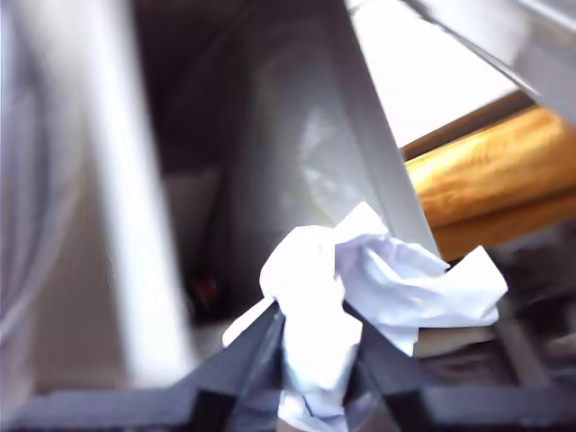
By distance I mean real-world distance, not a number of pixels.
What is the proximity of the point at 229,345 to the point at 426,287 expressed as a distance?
77 millimetres

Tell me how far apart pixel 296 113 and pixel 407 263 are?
0.276m

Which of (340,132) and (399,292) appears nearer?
(399,292)

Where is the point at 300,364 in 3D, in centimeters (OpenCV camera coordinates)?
(0.0, 3.5, 10.2)

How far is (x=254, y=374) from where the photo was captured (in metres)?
0.086

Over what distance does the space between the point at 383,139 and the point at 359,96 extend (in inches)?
1.90

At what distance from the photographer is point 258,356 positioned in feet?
0.303

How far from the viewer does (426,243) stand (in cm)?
33.5

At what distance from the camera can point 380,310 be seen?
15.4 cm

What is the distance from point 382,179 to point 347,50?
13.1cm

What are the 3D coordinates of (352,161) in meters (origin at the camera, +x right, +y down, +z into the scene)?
(0.049, -0.057, 0.370)

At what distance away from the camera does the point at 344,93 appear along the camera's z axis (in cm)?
38.3

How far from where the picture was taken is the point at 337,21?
393mm

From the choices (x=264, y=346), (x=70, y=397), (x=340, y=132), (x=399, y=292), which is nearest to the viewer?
(x=70, y=397)

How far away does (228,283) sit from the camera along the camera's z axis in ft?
1.440

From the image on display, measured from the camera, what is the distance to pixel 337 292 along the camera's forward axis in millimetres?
110

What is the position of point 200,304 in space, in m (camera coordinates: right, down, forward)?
(-0.102, 0.084, 0.424)

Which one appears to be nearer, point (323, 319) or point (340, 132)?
point (323, 319)

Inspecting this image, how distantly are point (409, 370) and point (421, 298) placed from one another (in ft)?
0.216

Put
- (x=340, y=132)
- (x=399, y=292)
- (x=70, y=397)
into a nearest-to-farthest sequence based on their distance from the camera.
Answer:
(x=70, y=397) → (x=399, y=292) → (x=340, y=132)

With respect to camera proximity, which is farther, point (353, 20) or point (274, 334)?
point (353, 20)

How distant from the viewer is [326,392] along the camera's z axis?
10.3 cm
